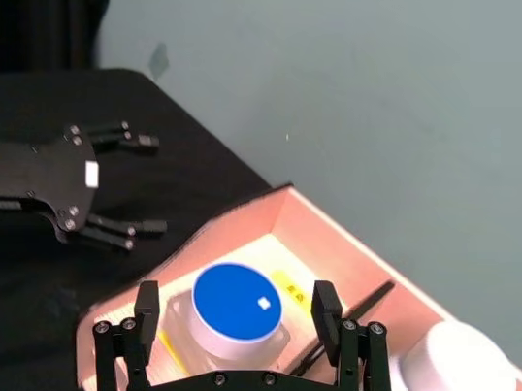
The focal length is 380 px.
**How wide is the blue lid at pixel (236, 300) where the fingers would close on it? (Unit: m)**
0.051 metres.

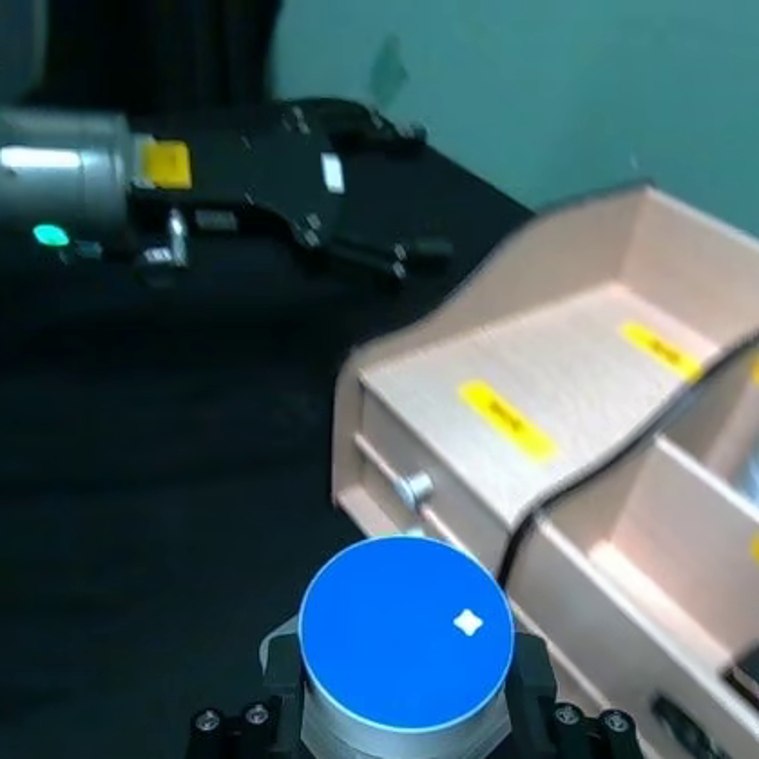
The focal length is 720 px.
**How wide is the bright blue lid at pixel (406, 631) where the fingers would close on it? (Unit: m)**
0.046 metres.

